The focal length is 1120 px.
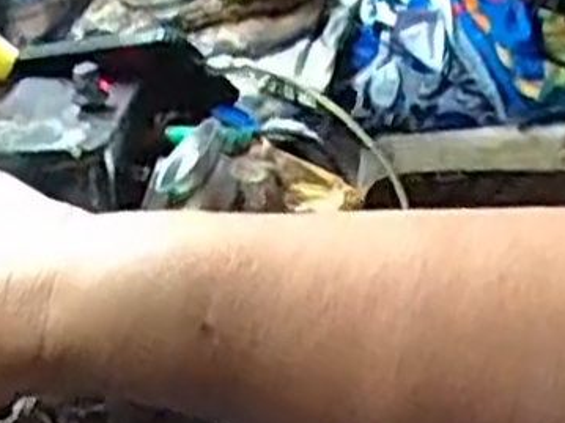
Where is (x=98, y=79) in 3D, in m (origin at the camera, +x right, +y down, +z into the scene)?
(-0.097, -0.070, 0.590)

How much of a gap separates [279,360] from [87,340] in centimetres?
5.5

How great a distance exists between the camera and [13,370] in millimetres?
331

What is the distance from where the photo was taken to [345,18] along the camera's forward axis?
91.9 centimetres

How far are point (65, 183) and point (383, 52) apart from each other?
418mm

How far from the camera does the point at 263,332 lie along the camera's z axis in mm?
317

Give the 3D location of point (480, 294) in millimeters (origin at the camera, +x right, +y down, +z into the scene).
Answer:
(54, 23, 308)

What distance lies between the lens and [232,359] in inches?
12.62

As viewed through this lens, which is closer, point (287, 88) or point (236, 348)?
point (236, 348)

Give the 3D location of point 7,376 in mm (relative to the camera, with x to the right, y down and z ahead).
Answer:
(-81, 48, 333)

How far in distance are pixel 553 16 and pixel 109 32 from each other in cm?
37.8

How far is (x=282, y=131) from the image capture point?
0.617 meters

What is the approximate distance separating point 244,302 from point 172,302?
0.020 m

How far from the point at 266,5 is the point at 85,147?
15.69 inches

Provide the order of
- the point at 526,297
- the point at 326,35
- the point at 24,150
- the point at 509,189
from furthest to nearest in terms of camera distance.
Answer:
1. the point at 509,189
2. the point at 326,35
3. the point at 24,150
4. the point at 526,297

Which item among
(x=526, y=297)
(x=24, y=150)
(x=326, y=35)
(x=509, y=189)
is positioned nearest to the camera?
(x=526, y=297)

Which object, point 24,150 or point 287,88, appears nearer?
point 24,150

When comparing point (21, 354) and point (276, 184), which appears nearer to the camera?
point (21, 354)

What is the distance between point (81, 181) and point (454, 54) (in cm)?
44.6

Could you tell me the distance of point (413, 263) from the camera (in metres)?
0.316

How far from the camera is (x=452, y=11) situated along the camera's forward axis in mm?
905

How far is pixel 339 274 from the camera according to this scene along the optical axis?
31.7 centimetres

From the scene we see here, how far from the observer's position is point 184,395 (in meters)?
0.329
